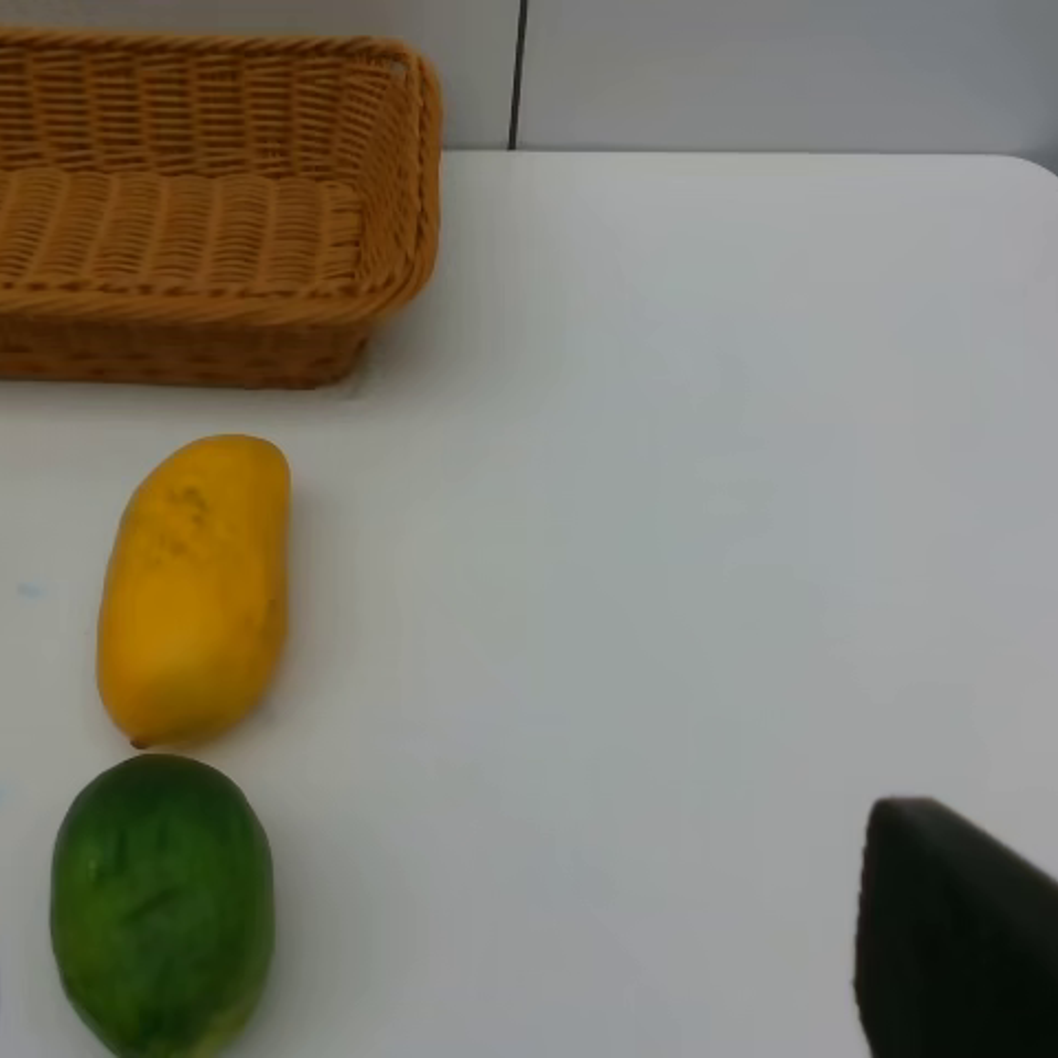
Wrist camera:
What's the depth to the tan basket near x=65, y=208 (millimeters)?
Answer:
Estimated at 601 mm.
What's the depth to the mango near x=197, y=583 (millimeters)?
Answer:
Estimated at 407 mm.
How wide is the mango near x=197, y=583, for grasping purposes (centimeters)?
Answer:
Close to 5.8 cm.
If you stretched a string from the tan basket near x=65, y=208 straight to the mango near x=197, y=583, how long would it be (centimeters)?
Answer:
Estimated: 26.7 cm.
